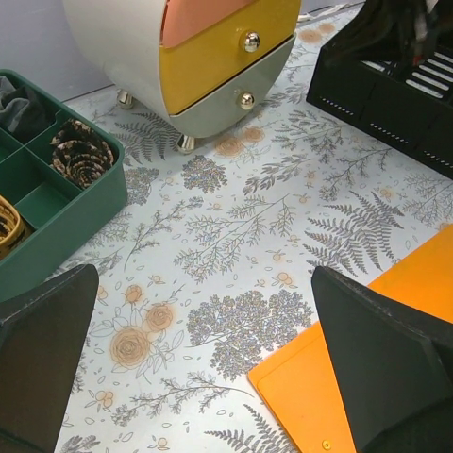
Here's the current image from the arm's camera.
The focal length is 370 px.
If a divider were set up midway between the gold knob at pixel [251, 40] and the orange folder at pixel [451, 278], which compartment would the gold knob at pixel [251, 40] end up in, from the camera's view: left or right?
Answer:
left
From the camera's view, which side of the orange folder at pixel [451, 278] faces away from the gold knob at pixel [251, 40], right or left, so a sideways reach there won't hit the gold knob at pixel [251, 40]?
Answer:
right
